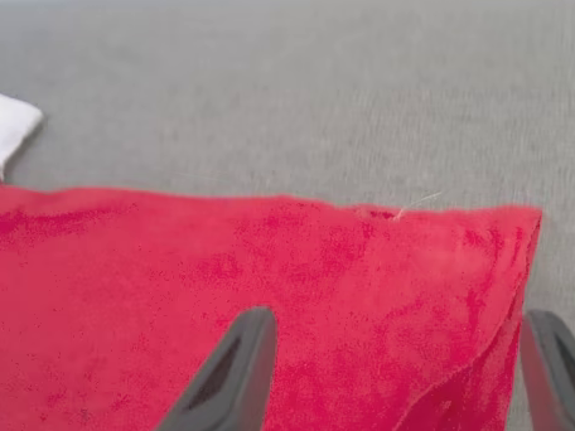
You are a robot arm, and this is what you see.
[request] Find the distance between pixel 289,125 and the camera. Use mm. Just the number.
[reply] 322
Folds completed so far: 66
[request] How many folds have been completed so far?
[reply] 66 folds
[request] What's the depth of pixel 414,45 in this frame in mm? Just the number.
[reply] 343
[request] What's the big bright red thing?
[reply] a piece of red cloth
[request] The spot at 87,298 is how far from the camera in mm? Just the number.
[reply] 286
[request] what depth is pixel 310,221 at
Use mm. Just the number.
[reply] 273
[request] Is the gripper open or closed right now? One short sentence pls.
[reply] The gripper is open.
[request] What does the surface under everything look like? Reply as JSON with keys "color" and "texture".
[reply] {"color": "grey", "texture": "woven fabric"}
